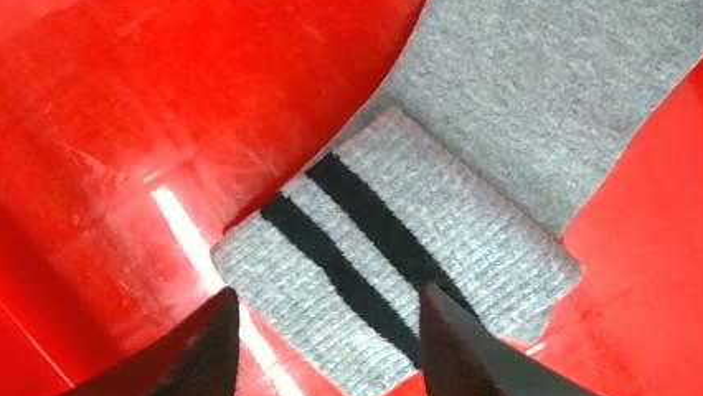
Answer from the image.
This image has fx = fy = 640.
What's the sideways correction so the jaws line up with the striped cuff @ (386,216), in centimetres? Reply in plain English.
The sideways correction needed to align the end effector with the striped cuff @ (386,216) is 1.6 cm to the right.
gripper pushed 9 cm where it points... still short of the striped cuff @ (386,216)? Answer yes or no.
no
